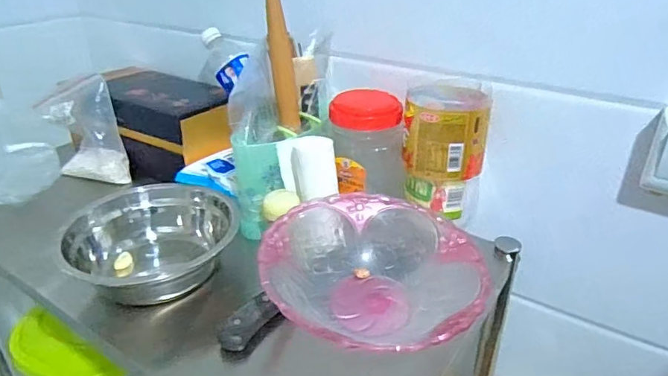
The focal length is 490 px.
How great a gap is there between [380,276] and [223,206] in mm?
207

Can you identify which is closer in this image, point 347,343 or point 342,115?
point 347,343

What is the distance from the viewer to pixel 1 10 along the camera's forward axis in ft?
2.81

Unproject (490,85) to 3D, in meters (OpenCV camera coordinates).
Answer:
(0.194, -0.127, 0.602)

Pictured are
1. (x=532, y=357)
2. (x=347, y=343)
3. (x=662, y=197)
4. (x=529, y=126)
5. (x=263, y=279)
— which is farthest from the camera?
(x=532, y=357)

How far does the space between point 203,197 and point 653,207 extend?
51.4 cm

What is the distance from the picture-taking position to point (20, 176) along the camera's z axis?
645 millimetres

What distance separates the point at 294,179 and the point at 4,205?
1.363 ft

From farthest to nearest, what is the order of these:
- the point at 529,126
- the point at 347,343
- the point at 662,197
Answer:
the point at 529,126, the point at 662,197, the point at 347,343

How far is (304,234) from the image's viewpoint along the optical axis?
21.91 inches

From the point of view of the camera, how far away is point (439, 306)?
50.0 centimetres

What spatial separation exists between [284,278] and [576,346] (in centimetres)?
47.2

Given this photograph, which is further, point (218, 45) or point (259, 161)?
point (218, 45)

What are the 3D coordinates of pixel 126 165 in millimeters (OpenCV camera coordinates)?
(-320, -35, 768)

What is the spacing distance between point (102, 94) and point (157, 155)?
124 mm

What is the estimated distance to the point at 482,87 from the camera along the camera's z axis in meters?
0.60

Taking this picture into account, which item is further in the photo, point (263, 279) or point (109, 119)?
point (109, 119)

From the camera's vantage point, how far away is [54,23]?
0.91 m

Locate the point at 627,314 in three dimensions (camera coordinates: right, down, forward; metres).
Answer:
(0.376, 0.162, 0.626)

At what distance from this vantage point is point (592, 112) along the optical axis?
0.55 m

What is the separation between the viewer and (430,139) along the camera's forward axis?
54.8 cm

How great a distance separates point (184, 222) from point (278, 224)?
139 millimetres

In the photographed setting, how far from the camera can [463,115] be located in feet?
1.71
